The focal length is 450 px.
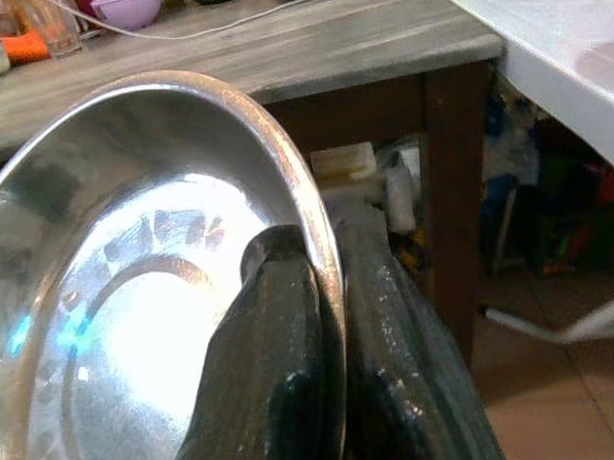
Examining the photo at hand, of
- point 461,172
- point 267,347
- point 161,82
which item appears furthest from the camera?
point 461,172

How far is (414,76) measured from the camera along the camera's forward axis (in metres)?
0.417

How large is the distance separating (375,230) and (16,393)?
5.89 inches

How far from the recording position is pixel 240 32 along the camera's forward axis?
636 millimetres

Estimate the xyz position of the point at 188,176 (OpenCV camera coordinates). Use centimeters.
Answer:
(-3.9, -1.8, 14.8)

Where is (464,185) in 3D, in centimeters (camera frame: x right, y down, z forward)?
(17.7, -5.1, 51.3)

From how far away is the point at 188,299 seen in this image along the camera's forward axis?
138mm

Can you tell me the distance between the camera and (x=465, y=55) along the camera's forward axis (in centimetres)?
40.8

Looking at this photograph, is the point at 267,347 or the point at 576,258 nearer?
the point at 267,347

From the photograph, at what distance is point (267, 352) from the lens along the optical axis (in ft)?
0.198

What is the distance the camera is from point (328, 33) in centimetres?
52.6

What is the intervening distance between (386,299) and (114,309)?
0.119 metres

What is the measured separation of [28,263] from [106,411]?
6.6 centimetres

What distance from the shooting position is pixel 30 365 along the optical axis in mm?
162

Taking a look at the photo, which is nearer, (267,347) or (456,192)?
(267,347)

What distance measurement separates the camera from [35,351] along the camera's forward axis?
0.164 metres

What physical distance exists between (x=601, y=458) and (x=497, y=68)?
72.1 cm

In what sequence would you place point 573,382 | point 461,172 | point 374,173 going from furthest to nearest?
1. point 374,173
2. point 573,382
3. point 461,172

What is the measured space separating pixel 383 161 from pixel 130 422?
984 mm

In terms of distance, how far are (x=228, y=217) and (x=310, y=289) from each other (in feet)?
0.238

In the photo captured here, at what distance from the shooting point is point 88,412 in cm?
14.6

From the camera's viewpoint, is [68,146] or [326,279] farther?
[68,146]

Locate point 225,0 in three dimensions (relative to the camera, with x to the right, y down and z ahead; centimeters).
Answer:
(-16.1, -45.1, 87.7)
